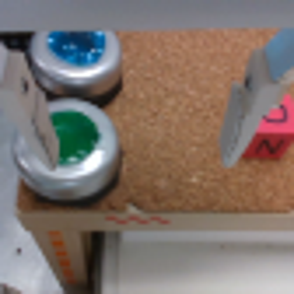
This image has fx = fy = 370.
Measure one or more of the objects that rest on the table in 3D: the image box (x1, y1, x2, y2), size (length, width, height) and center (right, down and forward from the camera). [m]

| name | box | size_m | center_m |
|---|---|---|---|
| silver round tin | [14, 98, 119, 200] | [0.068, 0.063, 0.038] | [-0.050, 0.006, 0.255] |
| silver round tin | [28, 32, 122, 98] | [0.073, 0.048, 0.044] | [-0.056, -0.058, 0.289] |

